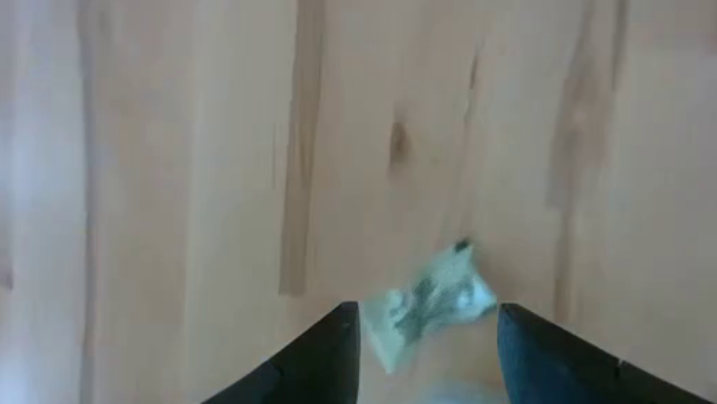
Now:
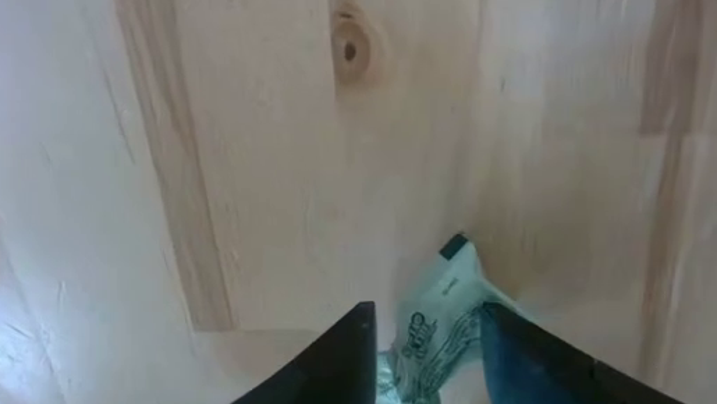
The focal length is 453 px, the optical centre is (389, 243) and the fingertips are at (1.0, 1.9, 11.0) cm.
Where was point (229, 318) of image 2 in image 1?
[302, 286]
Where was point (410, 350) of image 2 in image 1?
[417, 292]
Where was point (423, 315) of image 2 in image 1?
[430, 280]
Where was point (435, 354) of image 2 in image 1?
[430, 299]
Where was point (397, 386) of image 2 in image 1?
[402, 308]
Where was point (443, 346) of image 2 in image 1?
[436, 296]
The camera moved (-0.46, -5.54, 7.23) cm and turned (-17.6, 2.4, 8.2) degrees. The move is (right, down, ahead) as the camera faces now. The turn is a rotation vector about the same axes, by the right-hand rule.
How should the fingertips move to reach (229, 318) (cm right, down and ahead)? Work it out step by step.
In image 1: (302, 286)
Lens distortion: small
With the camera's turn undone = (302, 286) rotated by (17.6, -2.4, -8.2) degrees = (278, 159)
Disparity in y = 159 - 318 = -159 px
Pixels from centre = 159 - 243 = -84 px
Depth = (focal length * move down - pixels from centre * move ahead) / disparity = (453 * (-5.54) - (-84) * 7.23) / (-159) = (-2509.62 - (-607.32)) / (-159) = -1902.3 / (-159) = 12.0 cm
Right of the camera = (x - centre x) * depth / focal length = (229 - 389) * 12.0 / 453 = -4.2 cm
Down from the camera = (y - centre y) * depth / focal length = (318 - 243) * 12.0 / 453 = 2.0 cm
Offset = (right, down, depth) - fingertips = (-4.2, 2.0, 12.0) - (1.0, 1.9, 11.0) = (-5.2, 0.1, 1.0) cm
If I closed now, would that point be between the fingertips? no
